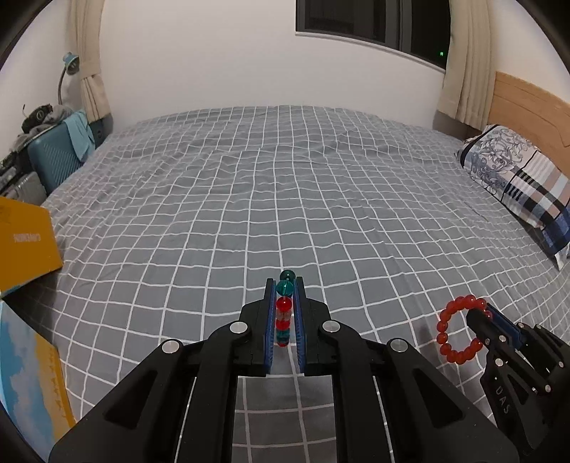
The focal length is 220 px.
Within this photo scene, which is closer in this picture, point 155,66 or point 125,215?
point 125,215

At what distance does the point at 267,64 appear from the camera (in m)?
0.727

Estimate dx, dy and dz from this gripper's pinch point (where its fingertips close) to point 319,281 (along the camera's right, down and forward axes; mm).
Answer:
(45, 26, 145)

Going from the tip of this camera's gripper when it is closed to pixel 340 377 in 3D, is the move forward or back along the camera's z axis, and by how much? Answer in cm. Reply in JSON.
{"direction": "back", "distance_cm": 8.0}

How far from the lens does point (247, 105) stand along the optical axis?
2.775 feet

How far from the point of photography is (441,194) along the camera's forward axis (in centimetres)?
49.5

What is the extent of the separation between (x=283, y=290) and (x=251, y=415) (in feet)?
0.464

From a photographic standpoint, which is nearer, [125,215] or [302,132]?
[125,215]

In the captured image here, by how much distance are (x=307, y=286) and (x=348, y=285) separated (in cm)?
5.4

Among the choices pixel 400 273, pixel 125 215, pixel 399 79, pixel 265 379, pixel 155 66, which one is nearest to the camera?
pixel 265 379

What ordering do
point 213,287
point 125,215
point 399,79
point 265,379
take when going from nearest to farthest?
point 265,379 < point 213,287 < point 125,215 < point 399,79

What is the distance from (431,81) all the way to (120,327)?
1.419 m

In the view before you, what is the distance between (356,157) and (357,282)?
488 millimetres

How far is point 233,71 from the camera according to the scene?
73.7 cm

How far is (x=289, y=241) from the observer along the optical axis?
1.106 ft

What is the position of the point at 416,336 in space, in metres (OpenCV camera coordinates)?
(0.158, 0.122, 0.206)

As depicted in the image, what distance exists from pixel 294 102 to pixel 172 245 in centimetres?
83.7

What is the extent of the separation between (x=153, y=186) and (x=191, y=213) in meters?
0.195

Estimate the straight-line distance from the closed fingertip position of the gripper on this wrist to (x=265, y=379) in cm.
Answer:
11.5

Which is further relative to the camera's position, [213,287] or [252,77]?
[252,77]

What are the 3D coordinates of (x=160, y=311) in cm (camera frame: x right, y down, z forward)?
(-14.9, 9.3, 22.2)

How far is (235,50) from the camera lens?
0.669 meters

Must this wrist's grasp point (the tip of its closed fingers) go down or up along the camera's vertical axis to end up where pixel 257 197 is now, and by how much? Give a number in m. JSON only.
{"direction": "up", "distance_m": 0.111}

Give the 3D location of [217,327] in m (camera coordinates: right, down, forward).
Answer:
(-0.073, 0.102, 0.217)

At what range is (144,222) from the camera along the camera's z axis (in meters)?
0.363

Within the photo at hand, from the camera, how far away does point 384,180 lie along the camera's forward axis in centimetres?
53.3

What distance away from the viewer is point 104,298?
0.726 feet
